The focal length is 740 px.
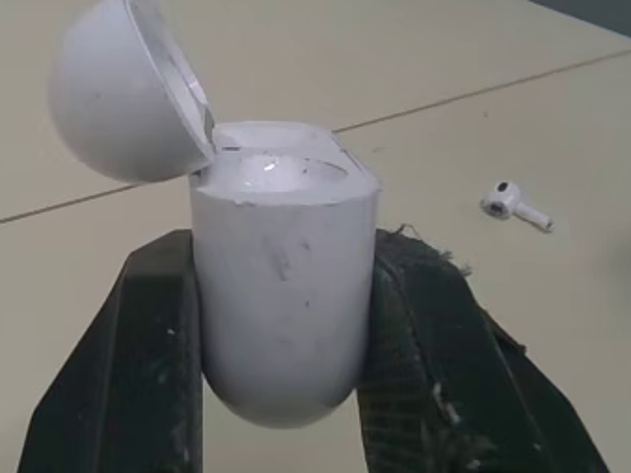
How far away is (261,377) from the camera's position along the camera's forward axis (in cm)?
7.8

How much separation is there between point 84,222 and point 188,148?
0.209 m

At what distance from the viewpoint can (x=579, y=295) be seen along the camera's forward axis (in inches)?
12.05

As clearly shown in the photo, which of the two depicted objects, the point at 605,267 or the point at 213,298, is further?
the point at 605,267

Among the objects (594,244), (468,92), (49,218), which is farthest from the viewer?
(468,92)

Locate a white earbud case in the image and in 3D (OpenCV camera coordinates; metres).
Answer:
[281,276], at (-0.003, 0.004, 0.073)

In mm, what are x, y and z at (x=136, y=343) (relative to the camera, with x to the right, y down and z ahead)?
(-17, 10, 67)

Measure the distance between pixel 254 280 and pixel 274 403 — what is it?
1.5 centimetres

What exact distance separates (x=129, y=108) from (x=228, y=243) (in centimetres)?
1.7

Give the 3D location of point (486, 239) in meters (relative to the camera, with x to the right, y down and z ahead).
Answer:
(0.072, 0.001, 0.325)

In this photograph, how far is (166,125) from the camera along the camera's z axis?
7.2cm

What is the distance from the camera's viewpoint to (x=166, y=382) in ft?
0.210

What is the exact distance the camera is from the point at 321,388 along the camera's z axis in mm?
80

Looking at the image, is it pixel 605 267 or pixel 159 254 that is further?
pixel 605 267

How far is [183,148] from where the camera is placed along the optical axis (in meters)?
0.074

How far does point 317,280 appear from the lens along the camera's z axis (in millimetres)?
75

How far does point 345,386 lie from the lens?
0.082m

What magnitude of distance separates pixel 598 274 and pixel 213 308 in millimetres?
274
